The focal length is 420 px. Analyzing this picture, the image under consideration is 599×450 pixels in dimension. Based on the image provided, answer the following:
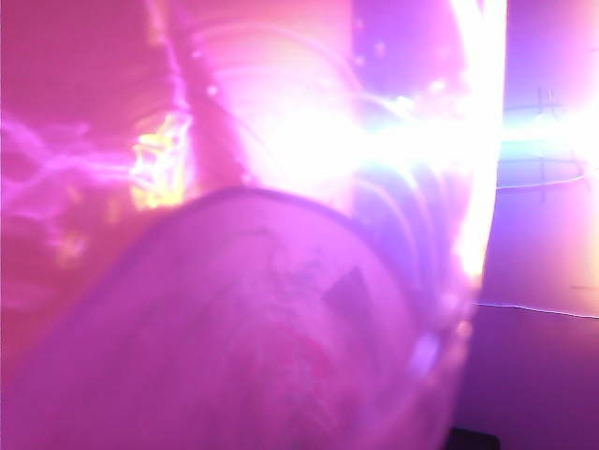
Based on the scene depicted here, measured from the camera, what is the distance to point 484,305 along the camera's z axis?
158.2 cm

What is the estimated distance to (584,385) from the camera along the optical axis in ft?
4.794

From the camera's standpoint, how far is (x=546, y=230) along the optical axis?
151.7cm

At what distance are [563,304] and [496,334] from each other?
24.8 centimetres

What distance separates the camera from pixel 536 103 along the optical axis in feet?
4.985

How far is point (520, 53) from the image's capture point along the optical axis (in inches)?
60.26

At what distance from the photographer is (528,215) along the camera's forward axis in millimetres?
1536

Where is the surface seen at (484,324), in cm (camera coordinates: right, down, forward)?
(66.3, 37.3, 158.1)

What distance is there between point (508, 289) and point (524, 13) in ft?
3.239

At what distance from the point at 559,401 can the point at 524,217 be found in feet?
2.140

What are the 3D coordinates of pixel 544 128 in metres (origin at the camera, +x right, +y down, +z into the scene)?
(0.847, -0.335, 1.514)

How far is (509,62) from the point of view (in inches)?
60.83

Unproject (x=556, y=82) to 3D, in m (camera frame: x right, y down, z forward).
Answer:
(0.879, -0.491, 1.494)

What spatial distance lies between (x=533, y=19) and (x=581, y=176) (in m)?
0.581

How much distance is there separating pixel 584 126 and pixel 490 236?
1.589ft

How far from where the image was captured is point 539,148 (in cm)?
152.1

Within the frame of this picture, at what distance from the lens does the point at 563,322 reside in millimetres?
1489

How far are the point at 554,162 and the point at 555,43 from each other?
1.359 feet
